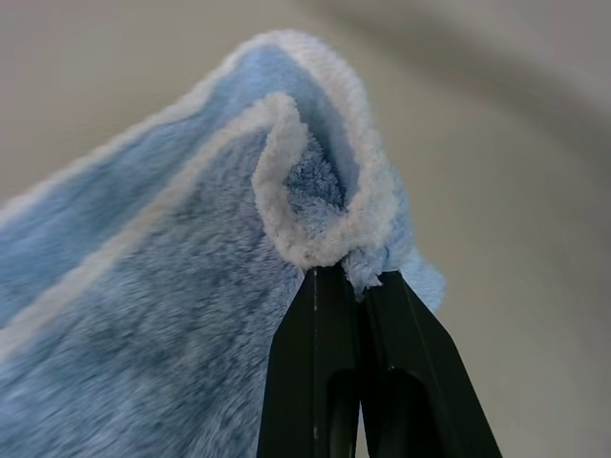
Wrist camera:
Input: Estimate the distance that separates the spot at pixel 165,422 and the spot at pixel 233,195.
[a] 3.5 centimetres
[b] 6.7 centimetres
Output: b
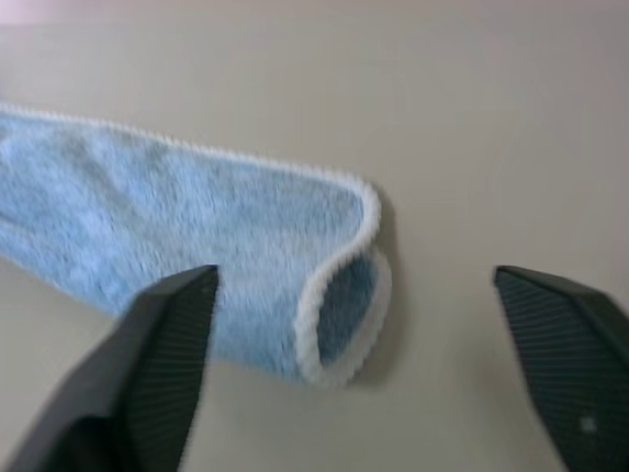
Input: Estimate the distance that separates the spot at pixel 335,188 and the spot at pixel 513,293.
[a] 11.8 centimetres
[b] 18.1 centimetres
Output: a
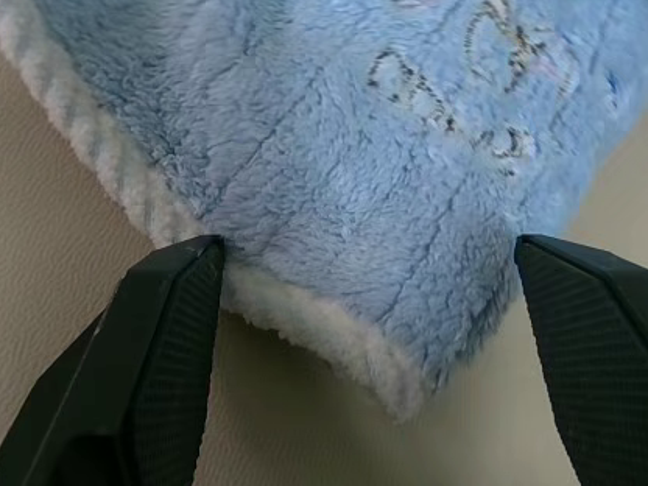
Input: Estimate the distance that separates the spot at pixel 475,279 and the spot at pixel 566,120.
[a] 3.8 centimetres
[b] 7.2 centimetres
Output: a
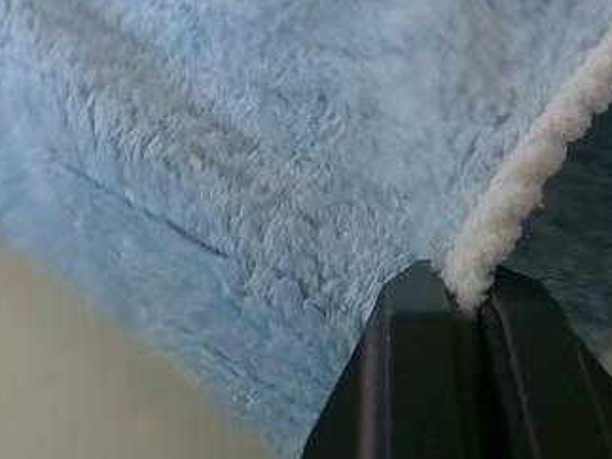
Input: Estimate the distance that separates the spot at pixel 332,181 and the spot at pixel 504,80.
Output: 2.8 centimetres
